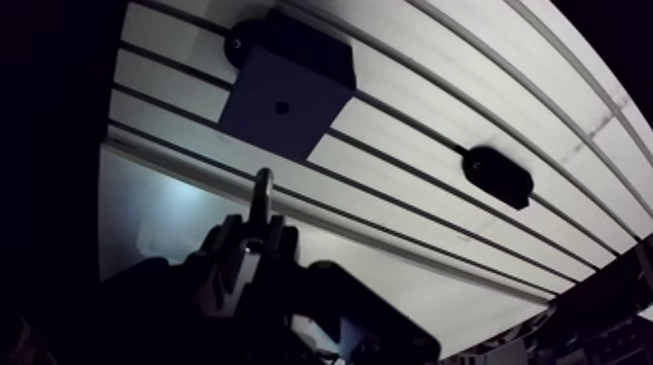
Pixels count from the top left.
The 3D distance between point (601,253) and point (599,173) comes to 9.1 inches.
From where the picture was taken, point (425,171) is about 15.3 inches away.
Between point (428,112) and point (243,249), the one more in the foreground is point (243,249).
